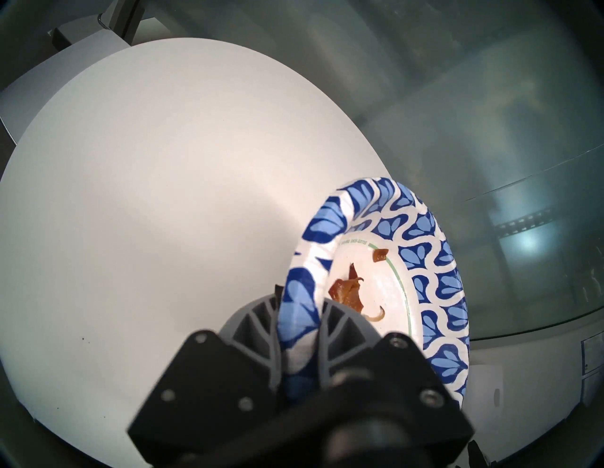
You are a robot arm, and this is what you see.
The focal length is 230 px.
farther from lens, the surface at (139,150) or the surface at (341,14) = the surface at (341,14)
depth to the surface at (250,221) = 300 mm
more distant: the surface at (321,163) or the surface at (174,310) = the surface at (321,163)
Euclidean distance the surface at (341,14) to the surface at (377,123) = 343 mm
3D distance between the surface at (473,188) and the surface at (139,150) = 959 mm
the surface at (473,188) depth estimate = 756 mm
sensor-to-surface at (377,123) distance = 738 mm
